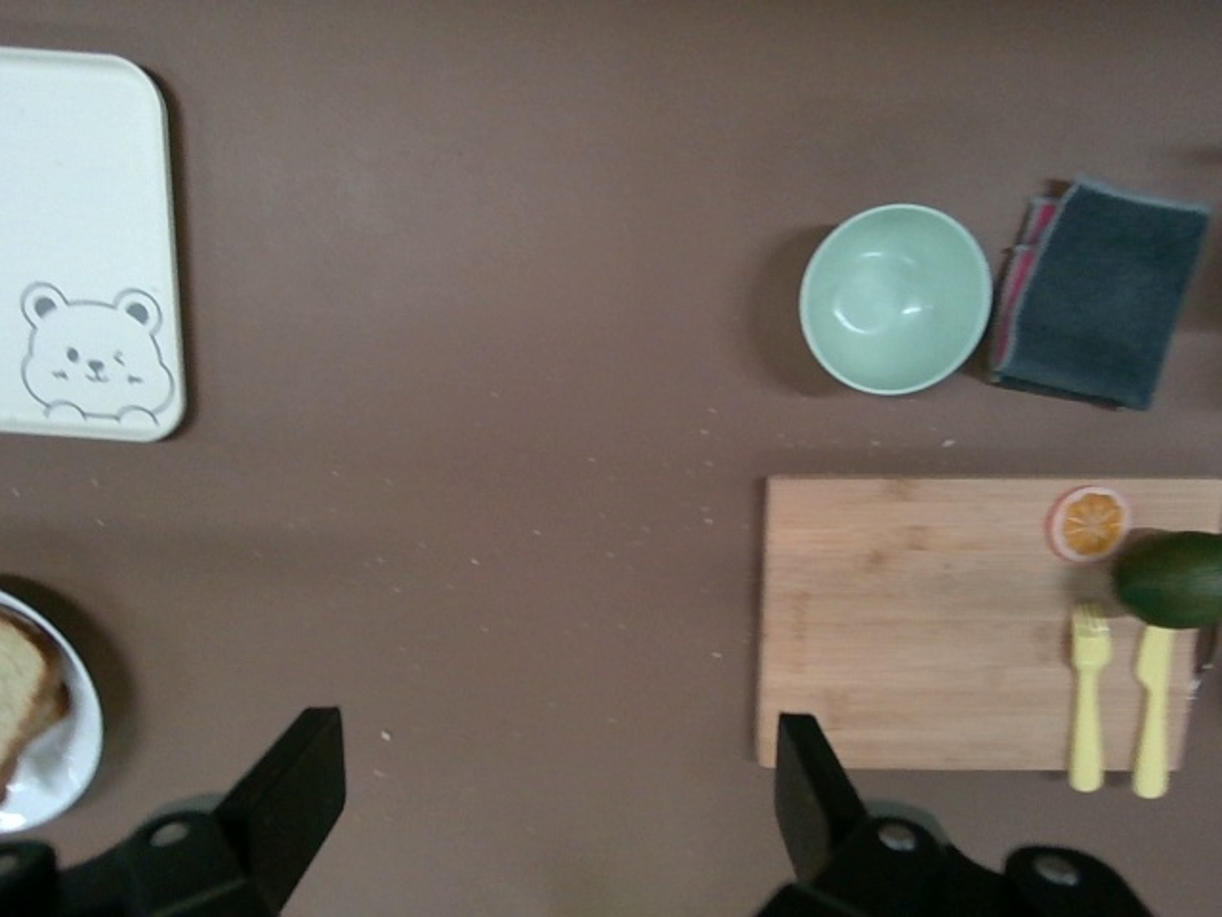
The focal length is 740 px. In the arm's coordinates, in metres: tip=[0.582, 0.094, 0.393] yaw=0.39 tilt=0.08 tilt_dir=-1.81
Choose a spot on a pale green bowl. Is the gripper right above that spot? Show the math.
Pale green bowl: at (898, 287)
Spot straight below the gripper: (621, 444)
Gap right in the picture ≈ 0.191 m
Gap up in the picture ≈ 0.111 m
Picture right, in the arm's axes = (cos(yaw), sin(yaw)) = (cos(0.39), sin(0.39)) = (0.925, 0.380)
Picture up, in the arm's axes = (-sin(yaw), cos(yaw)) = (-0.380, 0.925)
Move = gap right × picture right + gap up × picture up = 0.191 × (0.925, 0.380) + 0.111 × (-0.380, 0.925) = (0.134, 0.175) m
Goal = tip + move = (0.582, 0.094) + (0.134, 0.175) = (0.716, 0.269) m
Distance to move = √(0.134² + 0.175²) = 0.220 m
Lined up (within 0.02 m)? 0.220 ≥ 0.02, so no
